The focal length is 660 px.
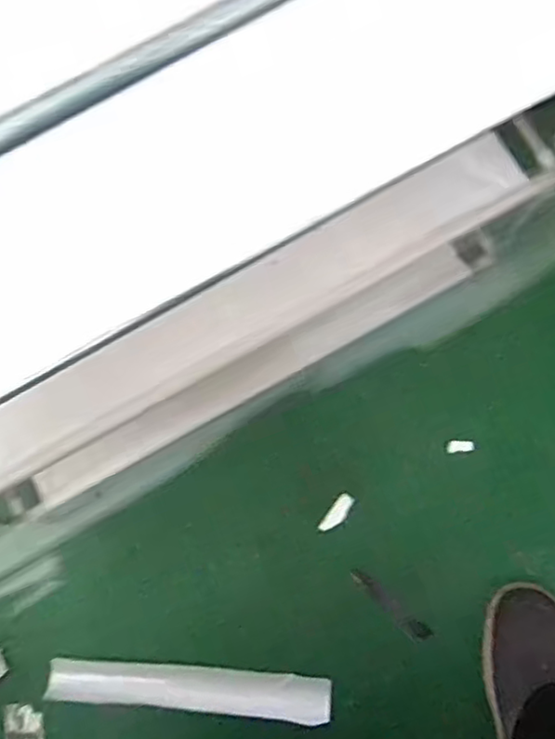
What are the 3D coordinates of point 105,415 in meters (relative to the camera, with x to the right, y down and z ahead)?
(-0.148, 0.040, 0.568)

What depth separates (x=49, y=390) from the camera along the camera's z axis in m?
0.535

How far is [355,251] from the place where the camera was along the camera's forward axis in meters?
0.607

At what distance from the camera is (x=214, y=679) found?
2.189 ft

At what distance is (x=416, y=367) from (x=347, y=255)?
0.701 ft

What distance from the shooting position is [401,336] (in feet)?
2.480

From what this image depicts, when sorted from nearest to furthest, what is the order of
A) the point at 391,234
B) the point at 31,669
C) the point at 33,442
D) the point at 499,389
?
the point at 33,442 < the point at 391,234 < the point at 31,669 < the point at 499,389

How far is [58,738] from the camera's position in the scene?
2.224ft

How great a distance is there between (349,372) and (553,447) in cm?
25.4

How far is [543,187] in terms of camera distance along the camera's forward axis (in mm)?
563

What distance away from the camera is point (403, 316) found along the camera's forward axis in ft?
2.453

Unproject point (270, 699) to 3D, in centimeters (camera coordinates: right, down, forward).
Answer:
(-0.6, 33.1, 64.9)

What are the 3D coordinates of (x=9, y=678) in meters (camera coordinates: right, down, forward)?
(-0.279, 0.322, 0.682)

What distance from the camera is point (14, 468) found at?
0.531m

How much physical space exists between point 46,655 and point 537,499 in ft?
1.864

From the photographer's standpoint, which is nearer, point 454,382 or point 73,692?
point 73,692

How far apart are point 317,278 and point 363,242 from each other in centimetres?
5.3

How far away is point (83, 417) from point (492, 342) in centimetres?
46.2

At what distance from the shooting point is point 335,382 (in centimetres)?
76.1

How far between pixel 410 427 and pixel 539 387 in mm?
155

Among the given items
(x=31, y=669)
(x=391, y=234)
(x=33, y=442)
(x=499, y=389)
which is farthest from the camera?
(x=499, y=389)

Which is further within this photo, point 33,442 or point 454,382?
point 454,382

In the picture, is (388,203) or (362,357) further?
(362,357)
